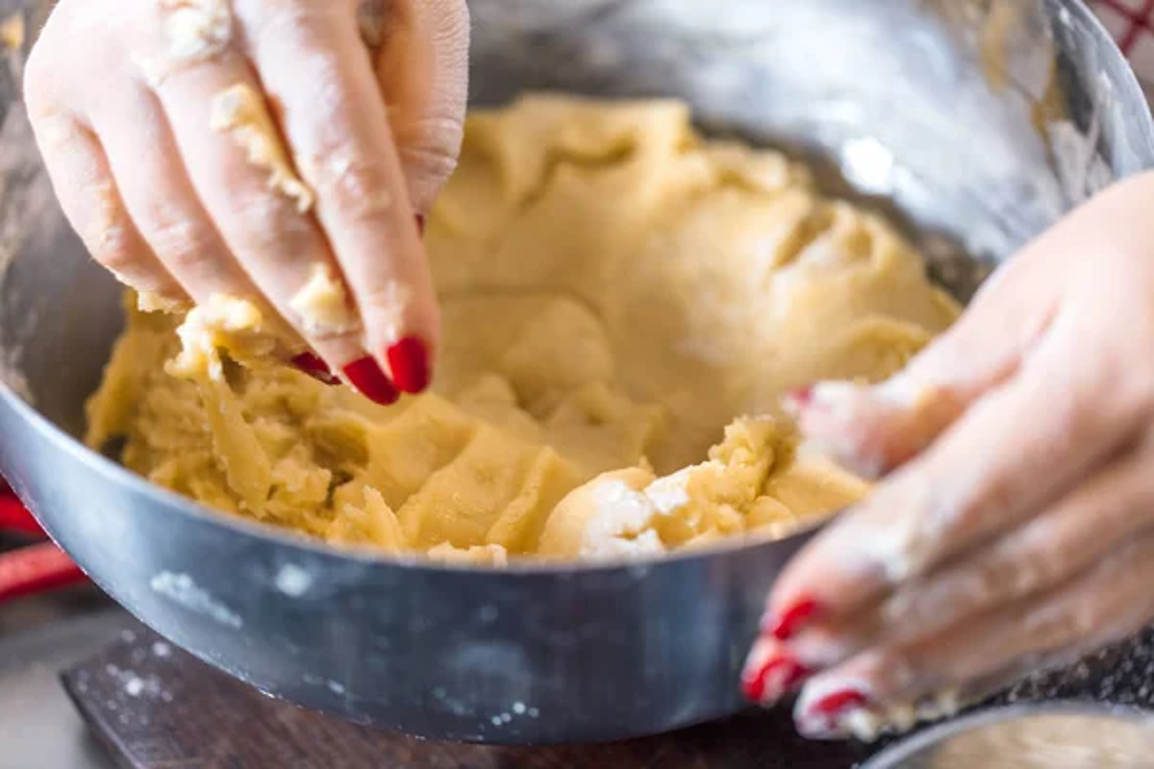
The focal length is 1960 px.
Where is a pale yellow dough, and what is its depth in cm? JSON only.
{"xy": [558, 358], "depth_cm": 44.7}
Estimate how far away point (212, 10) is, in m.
0.310
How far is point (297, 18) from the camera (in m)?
0.309
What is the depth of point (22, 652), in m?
0.425
